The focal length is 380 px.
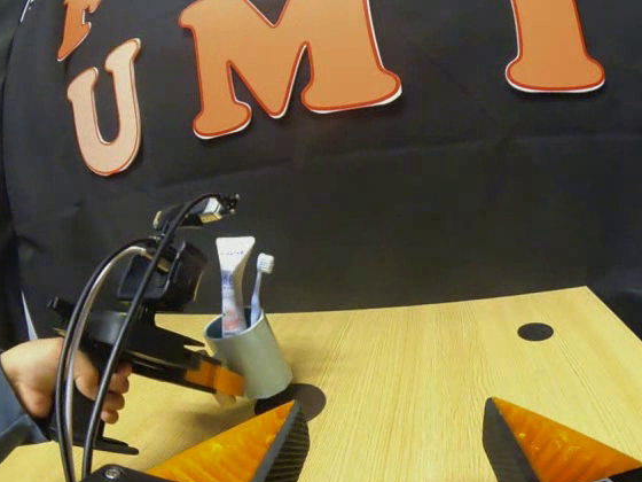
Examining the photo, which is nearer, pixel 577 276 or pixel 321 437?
pixel 321 437

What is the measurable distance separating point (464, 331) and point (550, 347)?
0.137 metres

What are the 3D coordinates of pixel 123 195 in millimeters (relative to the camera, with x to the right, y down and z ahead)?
(-441, -112, 722)

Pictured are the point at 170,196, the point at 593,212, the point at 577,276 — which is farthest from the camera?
the point at 170,196

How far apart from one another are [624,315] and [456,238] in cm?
38.2

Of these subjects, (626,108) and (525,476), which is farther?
(626,108)

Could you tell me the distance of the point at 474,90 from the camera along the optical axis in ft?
1.482

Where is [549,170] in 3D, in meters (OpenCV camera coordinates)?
(0.336, -0.124, 0.464)

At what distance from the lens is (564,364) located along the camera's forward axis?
361mm

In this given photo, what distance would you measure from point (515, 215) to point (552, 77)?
0.828 feet

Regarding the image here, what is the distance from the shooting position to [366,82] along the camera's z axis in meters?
0.490

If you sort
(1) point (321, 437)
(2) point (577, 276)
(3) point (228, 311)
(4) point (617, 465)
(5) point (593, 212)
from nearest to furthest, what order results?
1. (4) point (617, 465)
2. (1) point (321, 437)
3. (3) point (228, 311)
4. (5) point (593, 212)
5. (2) point (577, 276)

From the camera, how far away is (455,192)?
1.726ft

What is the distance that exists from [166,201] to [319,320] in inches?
15.67

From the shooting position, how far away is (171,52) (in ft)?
1.827

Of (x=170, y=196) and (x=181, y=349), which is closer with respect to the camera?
(x=181, y=349)

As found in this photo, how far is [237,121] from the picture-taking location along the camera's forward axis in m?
0.575

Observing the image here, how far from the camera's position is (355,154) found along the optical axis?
54.6 centimetres

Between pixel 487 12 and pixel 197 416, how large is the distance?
74.2 cm

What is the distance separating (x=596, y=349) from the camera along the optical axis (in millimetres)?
363

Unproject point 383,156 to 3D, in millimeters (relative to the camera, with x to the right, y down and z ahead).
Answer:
(91, -144, 535)

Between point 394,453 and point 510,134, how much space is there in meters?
0.492

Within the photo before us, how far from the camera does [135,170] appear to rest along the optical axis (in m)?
0.684
